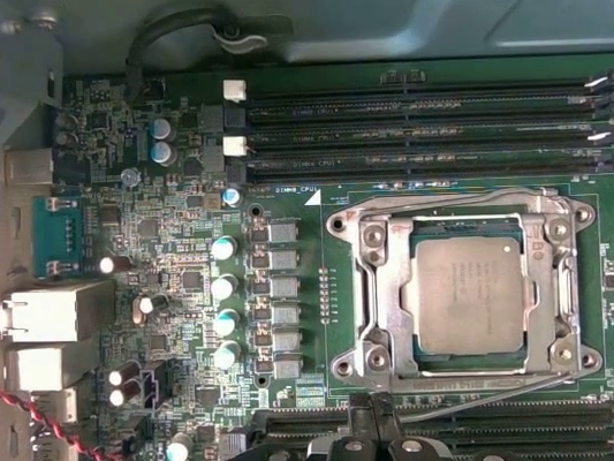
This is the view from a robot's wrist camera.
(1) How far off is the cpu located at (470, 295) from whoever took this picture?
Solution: 168 mm.
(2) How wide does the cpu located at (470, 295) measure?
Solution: 44 mm.
